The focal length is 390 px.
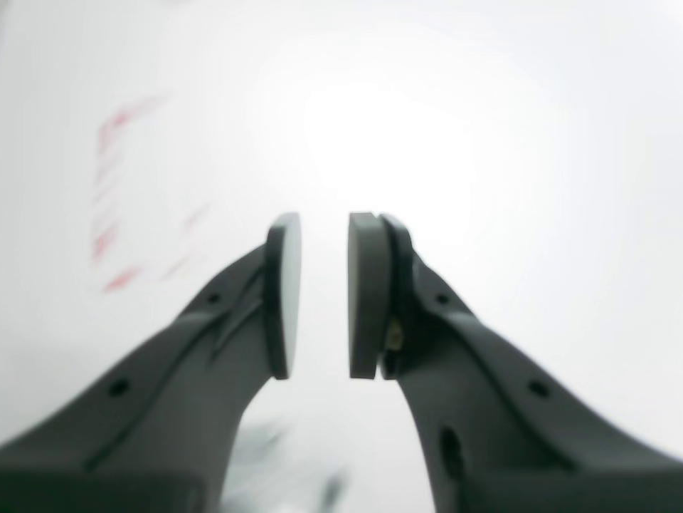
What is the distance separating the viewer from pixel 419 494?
200 millimetres

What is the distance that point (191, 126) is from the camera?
1.048 feet

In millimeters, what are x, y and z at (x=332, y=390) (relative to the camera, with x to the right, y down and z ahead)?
(-5, 78, 225)

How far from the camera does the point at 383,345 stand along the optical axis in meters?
0.10

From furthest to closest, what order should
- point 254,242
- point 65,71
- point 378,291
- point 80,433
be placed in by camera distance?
point 65,71
point 254,242
point 378,291
point 80,433

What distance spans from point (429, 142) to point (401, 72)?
65mm

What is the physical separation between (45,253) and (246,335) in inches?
12.29

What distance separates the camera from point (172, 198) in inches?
11.70

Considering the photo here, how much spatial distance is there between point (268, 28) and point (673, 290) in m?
0.35

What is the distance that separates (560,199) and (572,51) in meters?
0.11

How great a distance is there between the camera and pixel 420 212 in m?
0.25

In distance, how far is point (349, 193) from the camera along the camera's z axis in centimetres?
26.6

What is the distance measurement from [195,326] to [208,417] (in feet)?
0.06

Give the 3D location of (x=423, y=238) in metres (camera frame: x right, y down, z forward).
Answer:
(0.052, -0.011, 0.245)

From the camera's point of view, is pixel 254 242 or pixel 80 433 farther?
pixel 254 242

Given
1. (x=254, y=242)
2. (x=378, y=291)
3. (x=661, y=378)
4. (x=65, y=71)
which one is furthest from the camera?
(x=65, y=71)

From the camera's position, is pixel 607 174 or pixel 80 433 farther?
pixel 607 174

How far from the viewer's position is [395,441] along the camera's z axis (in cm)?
20.9

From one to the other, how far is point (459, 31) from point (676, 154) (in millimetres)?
165

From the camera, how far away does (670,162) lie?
0.23 metres

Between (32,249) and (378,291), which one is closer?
(378,291)

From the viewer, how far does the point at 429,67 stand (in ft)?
0.94

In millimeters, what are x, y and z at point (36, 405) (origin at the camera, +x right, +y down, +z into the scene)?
(-212, 103, 261)
